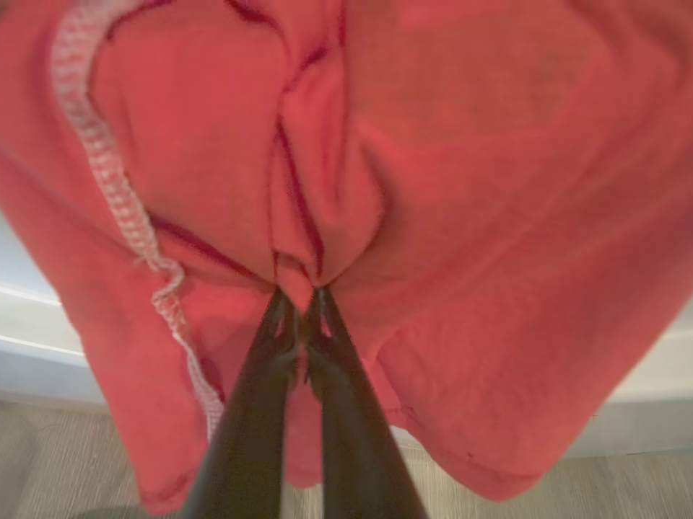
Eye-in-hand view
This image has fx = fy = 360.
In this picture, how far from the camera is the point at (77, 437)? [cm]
30 cm
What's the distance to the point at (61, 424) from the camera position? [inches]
12 in
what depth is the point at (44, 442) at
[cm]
29 cm
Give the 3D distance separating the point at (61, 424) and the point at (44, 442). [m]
0.02 m
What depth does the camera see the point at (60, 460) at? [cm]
28 cm
